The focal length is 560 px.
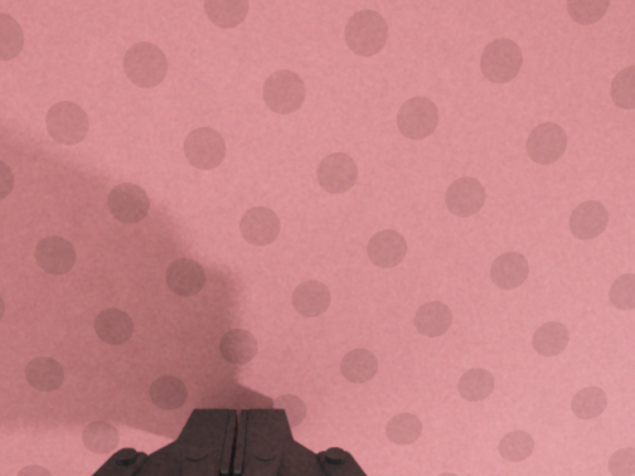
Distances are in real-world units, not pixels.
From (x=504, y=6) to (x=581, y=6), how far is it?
0.017 m

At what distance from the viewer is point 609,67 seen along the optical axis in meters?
0.134

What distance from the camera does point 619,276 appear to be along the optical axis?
145 mm

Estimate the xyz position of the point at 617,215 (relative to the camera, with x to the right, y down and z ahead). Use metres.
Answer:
(0.074, -0.005, 0.142)

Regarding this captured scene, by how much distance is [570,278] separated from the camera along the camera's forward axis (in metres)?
0.144

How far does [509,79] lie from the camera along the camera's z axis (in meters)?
0.133

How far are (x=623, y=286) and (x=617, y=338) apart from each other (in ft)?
0.046

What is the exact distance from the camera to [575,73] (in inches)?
5.26

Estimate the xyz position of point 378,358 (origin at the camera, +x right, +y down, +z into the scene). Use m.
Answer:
(0.016, 0.031, 0.144)

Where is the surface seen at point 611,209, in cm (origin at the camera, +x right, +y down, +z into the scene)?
(7.2, -0.7, 14.1)

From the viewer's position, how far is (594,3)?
131 millimetres

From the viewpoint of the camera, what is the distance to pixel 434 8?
128 mm

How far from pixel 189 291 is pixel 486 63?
88 mm

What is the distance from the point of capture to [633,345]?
0.149 meters

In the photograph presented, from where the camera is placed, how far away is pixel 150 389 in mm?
140
